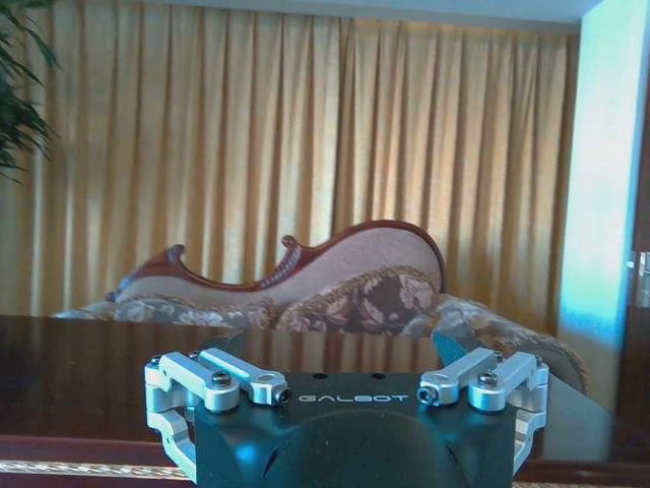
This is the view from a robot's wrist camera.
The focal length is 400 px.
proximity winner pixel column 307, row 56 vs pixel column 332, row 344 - pixel column 332, row 344
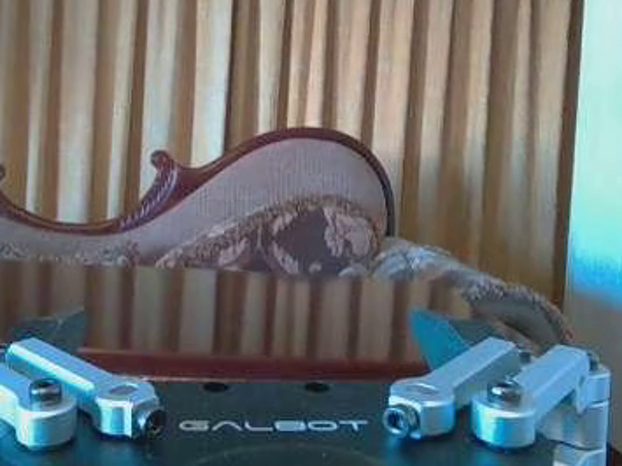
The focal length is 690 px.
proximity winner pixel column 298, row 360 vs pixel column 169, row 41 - pixel column 298, row 360
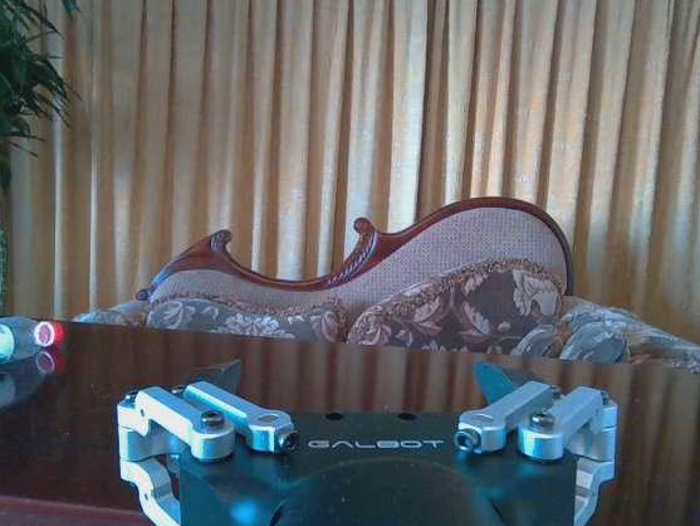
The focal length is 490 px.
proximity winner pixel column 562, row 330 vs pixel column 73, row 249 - pixel column 562, row 330
